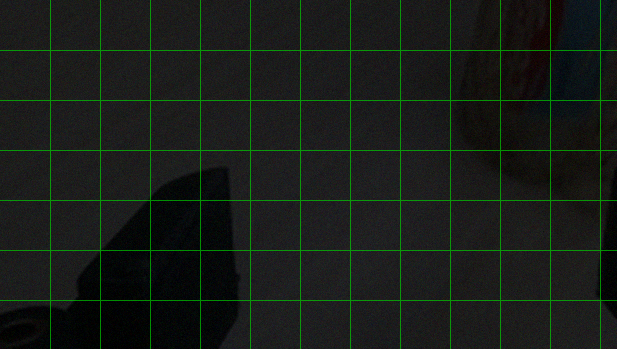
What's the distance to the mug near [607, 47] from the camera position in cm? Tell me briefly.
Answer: The mug near [607, 47] sits about 18.5 cm away.
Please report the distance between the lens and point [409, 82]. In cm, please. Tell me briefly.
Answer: 27.3 cm, roughly.
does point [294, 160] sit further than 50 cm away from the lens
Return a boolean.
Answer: false
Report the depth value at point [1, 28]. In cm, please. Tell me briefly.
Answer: About 28.7 cm.
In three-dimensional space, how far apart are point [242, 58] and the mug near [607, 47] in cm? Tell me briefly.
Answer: Roughly 16.1 cm in a straight line.
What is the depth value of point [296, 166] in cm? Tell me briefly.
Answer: It's roughly 24.2 cm from the lens.
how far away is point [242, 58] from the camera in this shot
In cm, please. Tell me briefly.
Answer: That's 28.0 cm.
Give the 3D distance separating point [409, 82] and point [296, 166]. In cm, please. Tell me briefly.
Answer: It comes to 7.3 cm.
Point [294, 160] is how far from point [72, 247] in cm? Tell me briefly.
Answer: My estimate is 8.8 cm.
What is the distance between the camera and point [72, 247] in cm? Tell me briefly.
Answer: 21.9 cm from the camera.
